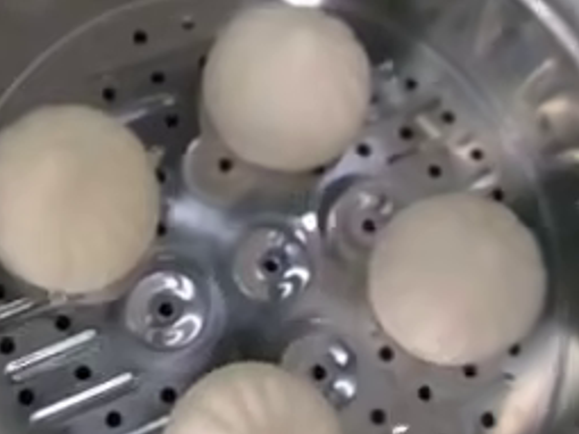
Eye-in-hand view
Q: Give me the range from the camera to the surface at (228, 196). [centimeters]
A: 34.0
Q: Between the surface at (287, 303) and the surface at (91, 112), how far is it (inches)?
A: 4.5
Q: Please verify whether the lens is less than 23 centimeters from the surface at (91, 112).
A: no
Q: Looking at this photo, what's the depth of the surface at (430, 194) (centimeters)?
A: 35.6
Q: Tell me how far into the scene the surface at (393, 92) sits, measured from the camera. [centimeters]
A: 37.0
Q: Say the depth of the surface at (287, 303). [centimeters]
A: 33.0
